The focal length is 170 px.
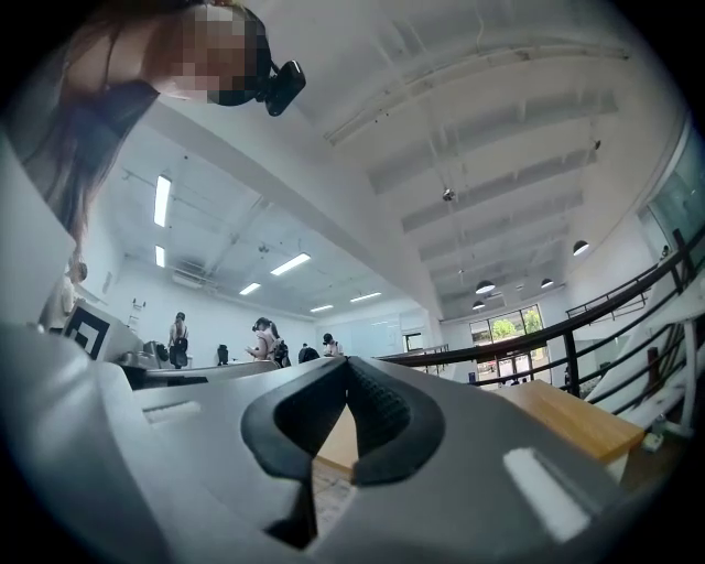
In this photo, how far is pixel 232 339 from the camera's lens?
461.5 cm

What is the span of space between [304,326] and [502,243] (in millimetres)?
7274

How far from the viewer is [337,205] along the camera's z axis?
1.46 meters

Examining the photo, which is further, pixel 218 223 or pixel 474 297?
pixel 474 297

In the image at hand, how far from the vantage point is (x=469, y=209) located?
293.4 cm

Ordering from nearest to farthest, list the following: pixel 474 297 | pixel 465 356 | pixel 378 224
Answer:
pixel 465 356
pixel 378 224
pixel 474 297

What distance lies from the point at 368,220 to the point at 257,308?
5.45 meters

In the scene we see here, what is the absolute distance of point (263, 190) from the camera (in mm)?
991

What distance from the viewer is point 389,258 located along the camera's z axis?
7.616 ft

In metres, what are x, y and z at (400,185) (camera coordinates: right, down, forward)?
(0.748, -1.399, 2.282)

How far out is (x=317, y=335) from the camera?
253.34 inches

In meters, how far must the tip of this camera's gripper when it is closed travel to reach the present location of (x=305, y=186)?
1.32

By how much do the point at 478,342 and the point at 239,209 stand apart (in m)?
7.41

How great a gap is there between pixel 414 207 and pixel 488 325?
484.3 cm

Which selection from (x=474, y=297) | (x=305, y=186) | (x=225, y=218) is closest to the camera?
(x=305, y=186)

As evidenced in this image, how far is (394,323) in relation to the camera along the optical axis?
5.32 m

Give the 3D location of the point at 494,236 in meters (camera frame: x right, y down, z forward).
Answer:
(3.528, -1.024, 3.299)

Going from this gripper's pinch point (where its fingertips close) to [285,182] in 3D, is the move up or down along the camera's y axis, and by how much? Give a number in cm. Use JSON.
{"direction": "up", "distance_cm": 69.3}

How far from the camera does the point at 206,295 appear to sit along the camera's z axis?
169.42 inches

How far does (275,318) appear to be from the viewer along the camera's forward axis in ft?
18.51

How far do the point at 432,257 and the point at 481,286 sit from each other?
1479 mm

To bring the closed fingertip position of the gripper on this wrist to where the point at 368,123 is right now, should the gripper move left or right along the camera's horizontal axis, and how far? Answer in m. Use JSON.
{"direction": "right", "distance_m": 0.194}

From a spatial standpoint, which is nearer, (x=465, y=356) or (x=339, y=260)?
(x=465, y=356)

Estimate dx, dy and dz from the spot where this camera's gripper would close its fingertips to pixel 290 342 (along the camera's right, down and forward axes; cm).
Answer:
(-224.1, 232.7, 560.9)

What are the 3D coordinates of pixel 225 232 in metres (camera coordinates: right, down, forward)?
(-2.625, -0.934, 2.925)

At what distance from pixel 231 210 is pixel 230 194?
0.37 metres

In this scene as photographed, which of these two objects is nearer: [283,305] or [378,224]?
[378,224]
